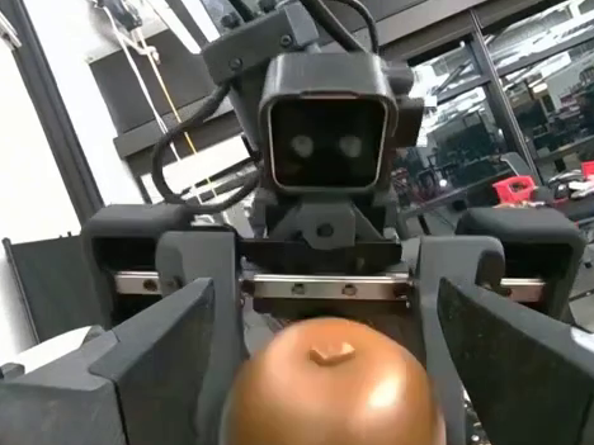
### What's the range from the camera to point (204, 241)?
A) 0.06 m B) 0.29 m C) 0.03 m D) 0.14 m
D

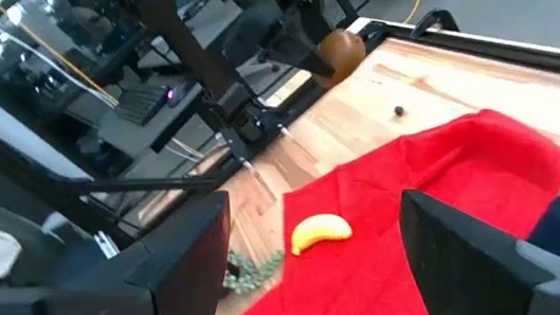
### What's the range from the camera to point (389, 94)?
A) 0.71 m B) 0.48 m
A

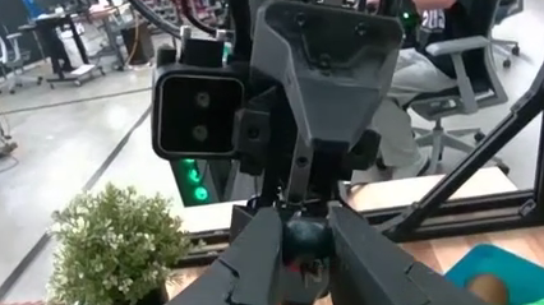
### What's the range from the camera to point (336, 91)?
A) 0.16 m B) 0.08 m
A

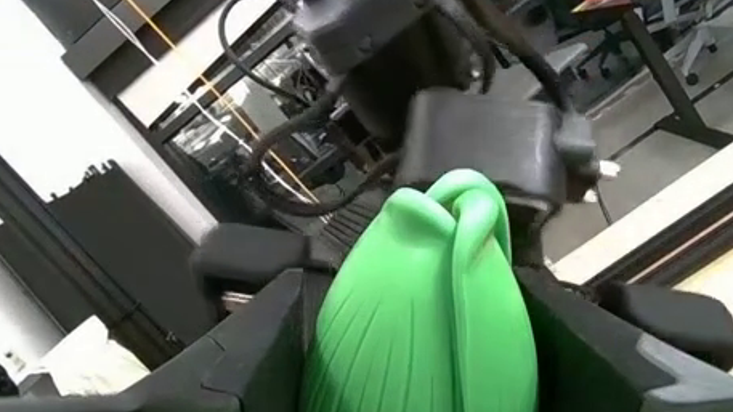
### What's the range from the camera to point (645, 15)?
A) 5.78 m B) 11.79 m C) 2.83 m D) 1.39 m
C

